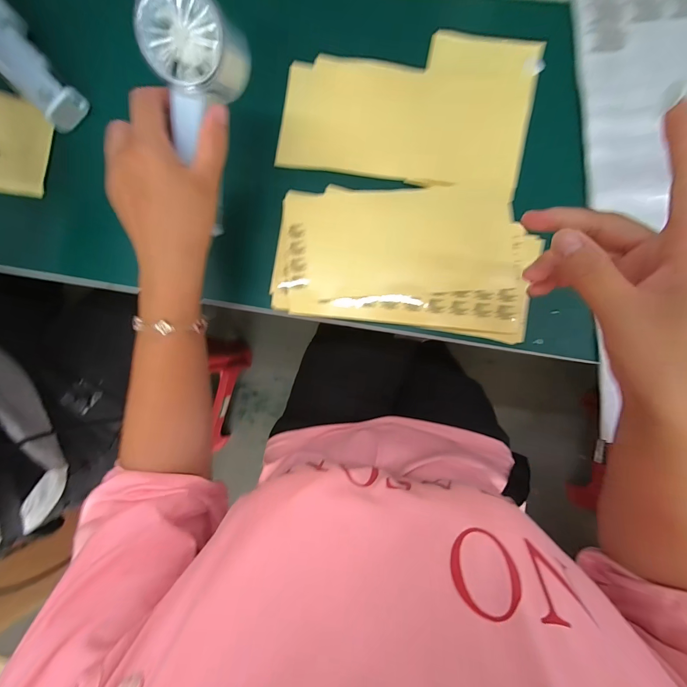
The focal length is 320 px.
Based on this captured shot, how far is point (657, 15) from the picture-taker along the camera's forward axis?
311 mm

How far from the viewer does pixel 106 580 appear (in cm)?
20.3

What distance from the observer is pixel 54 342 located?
0.529 metres

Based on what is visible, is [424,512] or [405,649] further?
[424,512]

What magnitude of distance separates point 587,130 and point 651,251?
212mm

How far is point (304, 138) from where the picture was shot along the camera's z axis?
333 millimetres

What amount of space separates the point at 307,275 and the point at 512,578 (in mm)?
275

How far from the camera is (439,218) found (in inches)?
12.25

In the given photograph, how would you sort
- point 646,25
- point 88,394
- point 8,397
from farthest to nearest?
point 88,394 → point 8,397 → point 646,25

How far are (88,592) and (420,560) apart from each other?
0.204 metres

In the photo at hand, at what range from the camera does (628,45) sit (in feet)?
1.016

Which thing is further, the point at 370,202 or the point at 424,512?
the point at 370,202

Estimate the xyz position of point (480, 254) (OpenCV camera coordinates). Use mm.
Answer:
(131, -86, 310)

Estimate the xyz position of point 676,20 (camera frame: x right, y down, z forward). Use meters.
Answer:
(0.319, -0.310, 0.310)

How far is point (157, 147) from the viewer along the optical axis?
215mm

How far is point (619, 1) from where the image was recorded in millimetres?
314

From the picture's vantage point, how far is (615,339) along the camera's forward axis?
18.0cm

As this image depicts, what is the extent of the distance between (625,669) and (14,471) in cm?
61.6

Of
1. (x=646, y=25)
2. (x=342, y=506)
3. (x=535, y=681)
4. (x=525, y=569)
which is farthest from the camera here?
(x=646, y=25)

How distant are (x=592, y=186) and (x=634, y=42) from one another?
0.471 feet

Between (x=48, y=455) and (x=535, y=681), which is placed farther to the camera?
(x=48, y=455)

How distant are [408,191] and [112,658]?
0.393 m

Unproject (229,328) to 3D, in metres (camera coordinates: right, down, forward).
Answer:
(-0.392, -0.054, 1.112)
